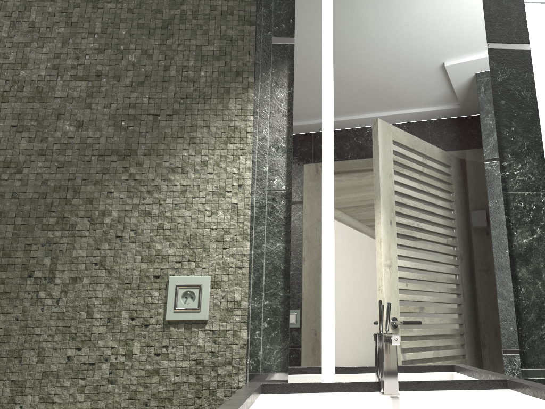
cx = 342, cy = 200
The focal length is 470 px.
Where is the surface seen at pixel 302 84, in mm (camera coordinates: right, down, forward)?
(-133, -391, 1558)

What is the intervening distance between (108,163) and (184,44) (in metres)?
0.49

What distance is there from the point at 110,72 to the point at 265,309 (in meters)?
0.96

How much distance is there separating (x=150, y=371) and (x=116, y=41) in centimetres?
110

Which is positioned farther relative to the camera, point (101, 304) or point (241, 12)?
point (241, 12)

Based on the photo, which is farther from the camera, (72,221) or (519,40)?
(519,40)

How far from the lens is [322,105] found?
5.06ft

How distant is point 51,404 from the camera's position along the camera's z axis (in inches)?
51.3

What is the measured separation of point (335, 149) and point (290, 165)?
0.16 metres

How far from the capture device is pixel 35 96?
1.54 m

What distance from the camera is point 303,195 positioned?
4.78ft

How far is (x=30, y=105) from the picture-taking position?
5.01ft

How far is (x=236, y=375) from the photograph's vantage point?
135 cm

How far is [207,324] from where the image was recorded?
1381 millimetres

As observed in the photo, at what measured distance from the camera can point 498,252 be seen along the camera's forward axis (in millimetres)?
1447

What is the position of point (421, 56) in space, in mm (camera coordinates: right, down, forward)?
(277, -500, 1614)

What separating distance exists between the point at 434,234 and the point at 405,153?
0.92ft

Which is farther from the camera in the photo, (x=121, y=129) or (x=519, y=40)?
(x=519, y=40)

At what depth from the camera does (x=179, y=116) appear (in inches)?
60.9

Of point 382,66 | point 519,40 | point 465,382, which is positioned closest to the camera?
point 465,382

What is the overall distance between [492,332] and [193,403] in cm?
89

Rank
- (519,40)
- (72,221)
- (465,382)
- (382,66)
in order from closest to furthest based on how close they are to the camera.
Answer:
(465,382)
(72,221)
(382,66)
(519,40)

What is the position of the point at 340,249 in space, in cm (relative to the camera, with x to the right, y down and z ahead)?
(-1, 15, 142)
